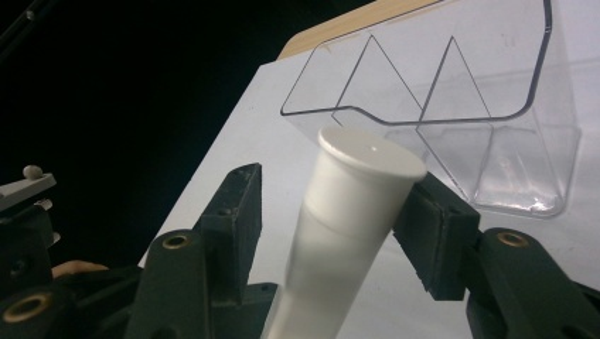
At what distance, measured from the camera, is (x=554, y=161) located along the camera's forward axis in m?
0.137

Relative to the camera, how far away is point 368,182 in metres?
0.065

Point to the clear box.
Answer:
[495,141]

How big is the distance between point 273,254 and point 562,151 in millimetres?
219

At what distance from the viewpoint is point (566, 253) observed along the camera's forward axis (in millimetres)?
145

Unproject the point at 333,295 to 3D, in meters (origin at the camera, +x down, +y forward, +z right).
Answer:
(0.037, 0.090, 0.010)

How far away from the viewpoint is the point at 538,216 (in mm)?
160

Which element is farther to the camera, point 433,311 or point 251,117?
point 251,117

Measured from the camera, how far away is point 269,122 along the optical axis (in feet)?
1.393

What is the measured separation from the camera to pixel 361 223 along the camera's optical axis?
77mm

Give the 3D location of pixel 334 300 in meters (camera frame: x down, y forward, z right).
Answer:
(0.039, 0.091, 0.010)

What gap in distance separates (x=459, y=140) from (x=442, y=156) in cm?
1.8

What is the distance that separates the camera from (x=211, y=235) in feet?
0.223

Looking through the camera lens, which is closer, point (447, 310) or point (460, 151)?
point (460, 151)

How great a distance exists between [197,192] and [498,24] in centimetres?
41.1

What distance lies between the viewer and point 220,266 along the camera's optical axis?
0.069 meters

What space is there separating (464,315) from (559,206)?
0.074 m
